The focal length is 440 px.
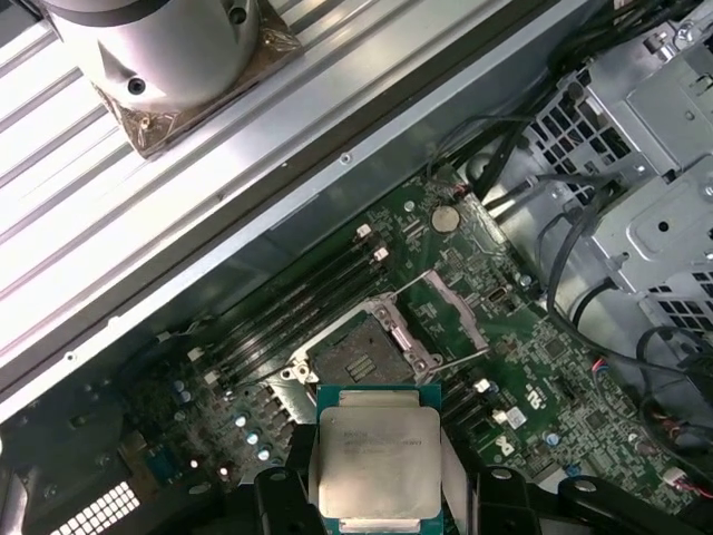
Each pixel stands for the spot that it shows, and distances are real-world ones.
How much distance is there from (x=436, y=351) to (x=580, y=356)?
105mm

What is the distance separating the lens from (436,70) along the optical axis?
0.597 feet

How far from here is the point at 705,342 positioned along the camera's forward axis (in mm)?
301

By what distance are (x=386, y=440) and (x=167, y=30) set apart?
284 millimetres

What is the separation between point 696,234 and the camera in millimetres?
242

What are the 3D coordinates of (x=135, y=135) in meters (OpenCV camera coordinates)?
(-0.176, -0.110, 0.353)

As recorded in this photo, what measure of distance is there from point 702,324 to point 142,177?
0.432m

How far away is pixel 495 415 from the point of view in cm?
29.9

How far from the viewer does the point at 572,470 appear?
0.310 metres

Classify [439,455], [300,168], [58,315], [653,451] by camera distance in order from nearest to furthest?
[439,455] < [300,168] < [653,451] < [58,315]

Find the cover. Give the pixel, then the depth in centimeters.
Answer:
[457, 314], 32.3 centimeters

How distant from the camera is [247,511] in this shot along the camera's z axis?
105 millimetres

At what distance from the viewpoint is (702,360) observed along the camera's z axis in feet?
0.858

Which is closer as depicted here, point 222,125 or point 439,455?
point 439,455

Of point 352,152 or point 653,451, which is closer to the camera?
point 352,152

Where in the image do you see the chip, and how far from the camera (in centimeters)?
(377,457), 15.3 centimeters

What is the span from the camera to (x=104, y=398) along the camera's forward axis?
0.885 ft

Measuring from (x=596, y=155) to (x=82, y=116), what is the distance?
1.307 ft

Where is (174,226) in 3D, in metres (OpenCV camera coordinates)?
(-0.146, -0.037, 0.359)
